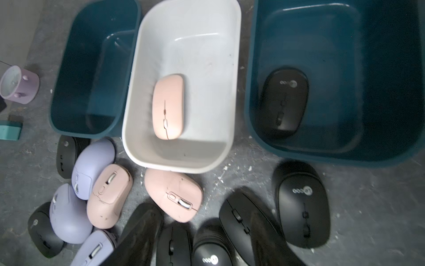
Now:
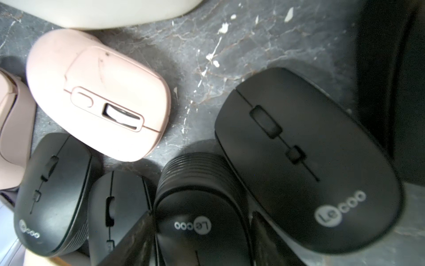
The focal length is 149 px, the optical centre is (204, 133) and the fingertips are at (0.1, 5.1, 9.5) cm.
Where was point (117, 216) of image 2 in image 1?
[174, 250]
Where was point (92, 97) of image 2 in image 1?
[175, 196]
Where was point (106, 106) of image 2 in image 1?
[179, 199]
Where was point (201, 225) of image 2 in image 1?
[214, 260]
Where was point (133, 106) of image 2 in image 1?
[189, 200]
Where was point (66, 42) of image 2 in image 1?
[167, 174]
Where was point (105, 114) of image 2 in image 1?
[178, 202]
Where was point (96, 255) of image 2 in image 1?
out of view
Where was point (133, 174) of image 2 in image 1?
[182, 228]
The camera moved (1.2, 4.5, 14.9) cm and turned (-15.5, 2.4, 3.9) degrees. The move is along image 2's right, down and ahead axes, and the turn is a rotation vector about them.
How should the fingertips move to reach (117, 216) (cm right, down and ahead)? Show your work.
In image 1: (174, 250)
Lens distortion: small
With the camera's turn undone = (174, 250) rotated by (15.5, -2.4, -3.9) degrees = (178, 197)
Parallax in x = 178 − 117 = 61 px
Pixels from centre = 178 − 204 = -26 px
Depth = (focal length × move right − pixels from centre × move ahead) / parallax = (149 × 1.2 − (-26) × 14.9) / 61 = (178.8 − (-387.4)) / 61 = 566.2 / 61 = 9.3 cm
Right of the camera ≈ -5.4 cm
Down from the camera ≈ 4.8 cm
From the fingertips = (right, down, depth) − fingertips = (-5.4, 4.8, 9.3) − (0.1, 5.1, 9.5) = (-5.5, -0.3, -0.2) cm
Between the fingers? no
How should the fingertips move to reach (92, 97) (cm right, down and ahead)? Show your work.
In image 1: (175, 196)
Lens distortion: small
With the camera's turn undone = (175, 196) rotated by (15.5, -2.4, -3.9) degrees = (174, 155)
Parallax in x = 174 − 92 = 82 px
Pixels from centre = 174 − 204 = -30 px
Depth = (focal length × move right − pixels from centre × move ahead) / parallax = (149 × 1.2 − (-30) × 14.9) / 82 = (178.8 − (-447)) / 82 = 625.8 / 82 = 7.6 cm
Right of the camera = (x − centre x) × depth / focal length = (92 − 204) × 7.6 / 149 = -5.7 cm
Down from the camera = (y − centre y) × depth / focal length = (97 − 133) × 7.6 / 149 = -1.8 cm
From the fingertips = (right, down, depth) − fingertips = (-5.7, -1.8, 7.6) − (0.1, 5.1, 9.5) = (-5.8, -6.9, -1.9) cm
Between the fingers? no
